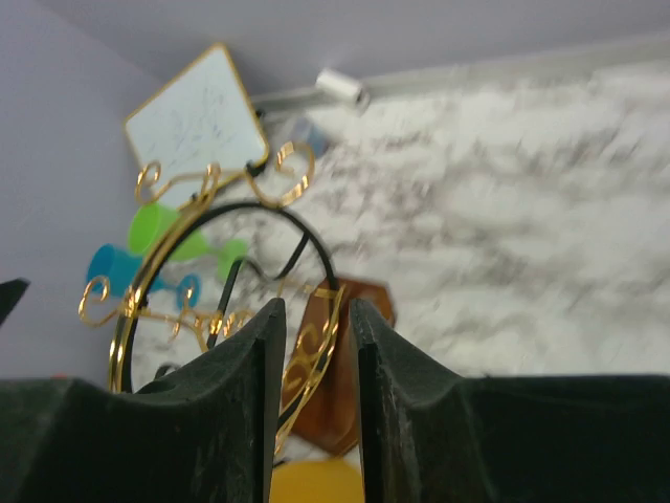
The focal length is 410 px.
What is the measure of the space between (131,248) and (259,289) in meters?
0.197

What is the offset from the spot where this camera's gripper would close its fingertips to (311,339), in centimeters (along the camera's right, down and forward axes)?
(-2.7, 9.4, 39.5)

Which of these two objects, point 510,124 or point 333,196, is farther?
point 333,196

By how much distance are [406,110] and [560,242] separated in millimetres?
289

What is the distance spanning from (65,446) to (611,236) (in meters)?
0.462

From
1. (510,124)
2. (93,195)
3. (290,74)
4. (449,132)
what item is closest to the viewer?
(510,124)

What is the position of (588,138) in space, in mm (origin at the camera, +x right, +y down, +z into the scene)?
(268, -122, 433)

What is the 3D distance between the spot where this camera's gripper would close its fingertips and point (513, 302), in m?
0.340

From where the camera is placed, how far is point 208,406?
0.062 metres

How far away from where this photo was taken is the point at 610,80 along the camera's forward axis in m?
0.439

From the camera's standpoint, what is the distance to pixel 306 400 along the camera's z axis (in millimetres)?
476

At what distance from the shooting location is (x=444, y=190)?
1.691ft

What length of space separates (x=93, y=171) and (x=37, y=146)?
99 millimetres

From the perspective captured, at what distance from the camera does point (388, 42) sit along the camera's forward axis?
56.3 centimetres

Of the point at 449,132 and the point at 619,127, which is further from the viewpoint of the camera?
the point at 449,132

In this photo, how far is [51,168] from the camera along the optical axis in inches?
29.39

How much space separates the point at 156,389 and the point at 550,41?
1.834 ft

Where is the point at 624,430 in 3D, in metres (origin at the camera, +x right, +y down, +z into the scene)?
(0.023, 0.014, 0.032)

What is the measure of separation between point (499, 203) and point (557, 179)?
0.063 metres

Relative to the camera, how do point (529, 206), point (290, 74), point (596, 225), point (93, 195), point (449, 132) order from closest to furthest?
point (596, 225) < point (529, 206) < point (449, 132) < point (290, 74) < point (93, 195)

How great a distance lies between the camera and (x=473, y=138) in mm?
514

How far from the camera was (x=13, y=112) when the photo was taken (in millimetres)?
694

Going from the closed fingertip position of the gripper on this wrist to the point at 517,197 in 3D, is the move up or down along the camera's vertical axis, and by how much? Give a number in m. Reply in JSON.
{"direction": "up", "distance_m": 0.081}

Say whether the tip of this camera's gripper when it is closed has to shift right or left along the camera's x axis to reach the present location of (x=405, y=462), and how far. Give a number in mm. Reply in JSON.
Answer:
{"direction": "right", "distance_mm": 17}

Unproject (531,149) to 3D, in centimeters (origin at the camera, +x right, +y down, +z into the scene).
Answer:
(22.2, -11.9, 46.7)

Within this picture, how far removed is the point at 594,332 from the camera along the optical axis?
37.9 cm

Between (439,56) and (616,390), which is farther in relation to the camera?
(439,56)
